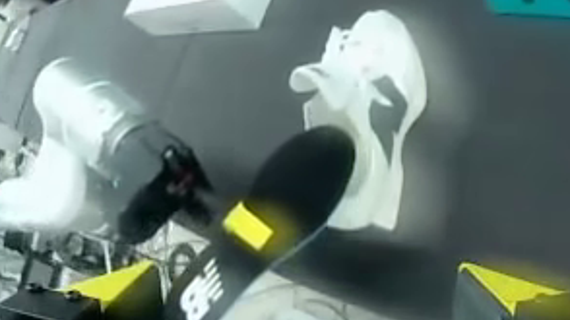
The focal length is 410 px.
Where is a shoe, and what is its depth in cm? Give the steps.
Location: (369, 80)
Edge pixels: (343, 29), (396, 221)
Span in the image = sqrt((396 - 343)**2 + (221 - 29)**2) = 199 px
Physical span ~ 24.0 cm
Depth = focal length * physical span / span in the image = 410 * 24.0 / 199 = 49.4 cm
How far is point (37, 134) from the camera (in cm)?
125.5
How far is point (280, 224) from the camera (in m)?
0.362
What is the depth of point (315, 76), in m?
0.407
